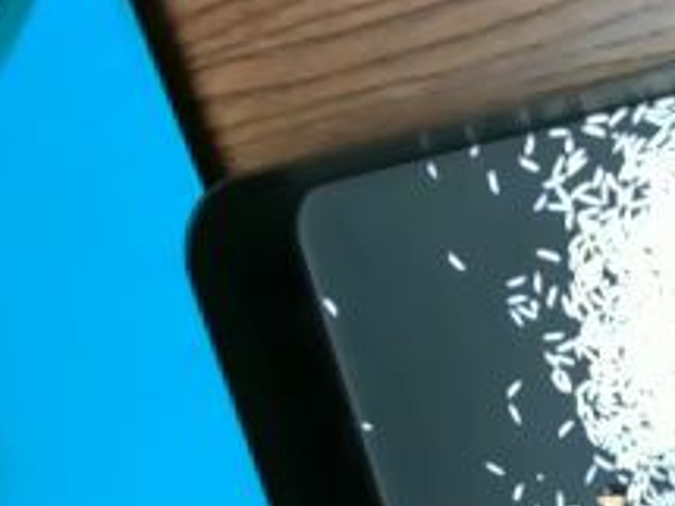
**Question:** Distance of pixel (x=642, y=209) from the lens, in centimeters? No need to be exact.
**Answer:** Depth: 26 centimeters.

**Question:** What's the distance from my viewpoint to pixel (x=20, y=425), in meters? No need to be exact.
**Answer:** About 0.39 meters.

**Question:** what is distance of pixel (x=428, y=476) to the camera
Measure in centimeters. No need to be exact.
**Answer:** It's about 31 centimeters away.

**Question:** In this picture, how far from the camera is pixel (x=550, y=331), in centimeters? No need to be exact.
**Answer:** Its depth is about 28 centimeters.

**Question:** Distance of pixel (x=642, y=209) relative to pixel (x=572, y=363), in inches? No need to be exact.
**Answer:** Approximately 2 inches.

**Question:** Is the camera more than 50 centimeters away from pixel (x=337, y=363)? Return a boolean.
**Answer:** False

